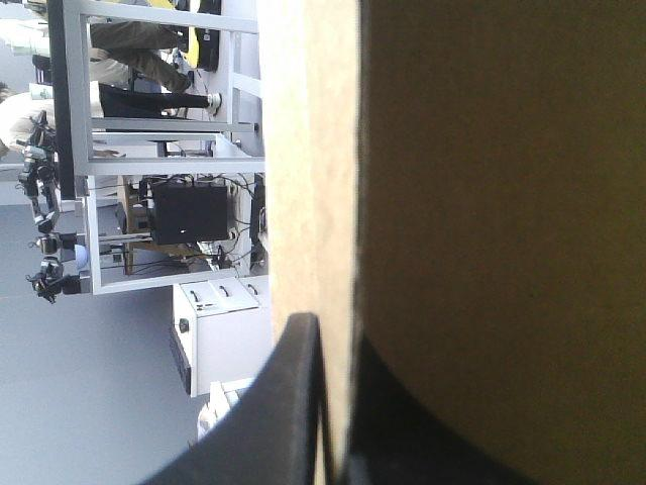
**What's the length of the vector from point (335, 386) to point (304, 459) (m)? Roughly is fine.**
Approximately 0.03 metres.

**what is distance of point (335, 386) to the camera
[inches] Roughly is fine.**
Approximately 4 inches.

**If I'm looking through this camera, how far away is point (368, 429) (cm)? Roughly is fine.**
Approximately 7 centimetres.

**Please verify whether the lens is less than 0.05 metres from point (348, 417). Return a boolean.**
False

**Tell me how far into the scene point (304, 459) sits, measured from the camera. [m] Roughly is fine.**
Approximately 0.06 metres.

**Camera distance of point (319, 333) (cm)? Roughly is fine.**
Approximately 11 centimetres.

